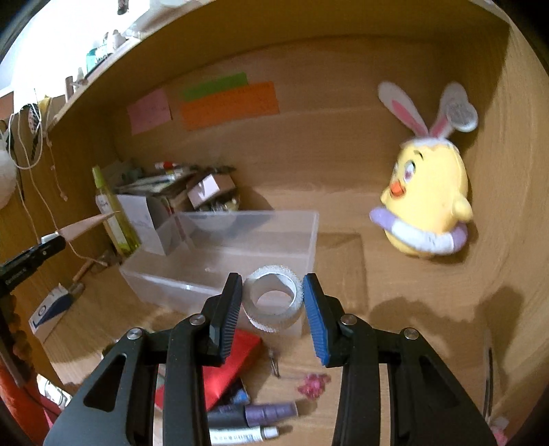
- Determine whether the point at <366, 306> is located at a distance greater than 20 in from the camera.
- no
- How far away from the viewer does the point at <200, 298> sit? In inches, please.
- It's 8.7 in away.
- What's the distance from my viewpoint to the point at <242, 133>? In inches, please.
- Roughly 14.9 in from the viewpoint.
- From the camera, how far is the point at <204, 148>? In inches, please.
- 16.4 in or so.
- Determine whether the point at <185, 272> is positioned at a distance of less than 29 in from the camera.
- yes
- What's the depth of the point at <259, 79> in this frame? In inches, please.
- The depth is 12.3 in.
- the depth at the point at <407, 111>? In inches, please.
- That's 9.5 in.
